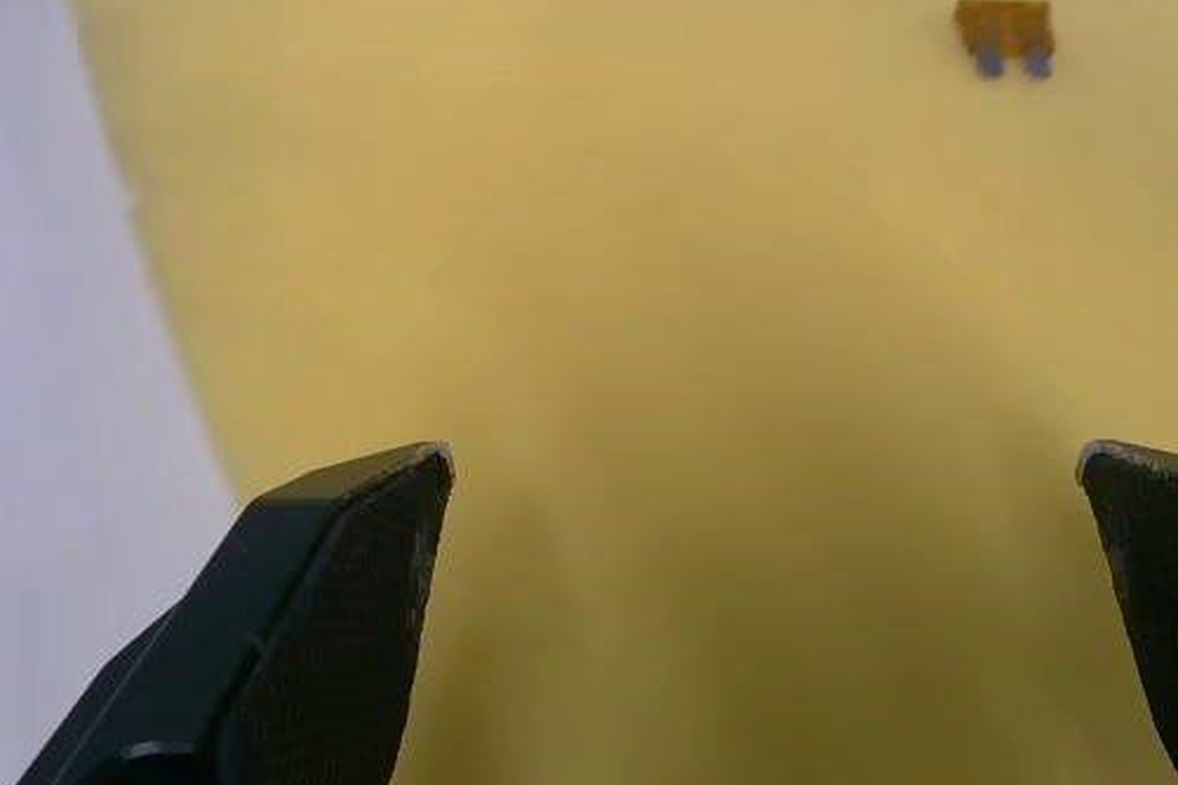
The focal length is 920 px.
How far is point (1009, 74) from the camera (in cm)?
18.2
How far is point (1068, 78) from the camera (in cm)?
18.2
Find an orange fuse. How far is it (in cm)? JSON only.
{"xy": [1007, 29], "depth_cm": 18.9}
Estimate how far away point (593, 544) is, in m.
0.115
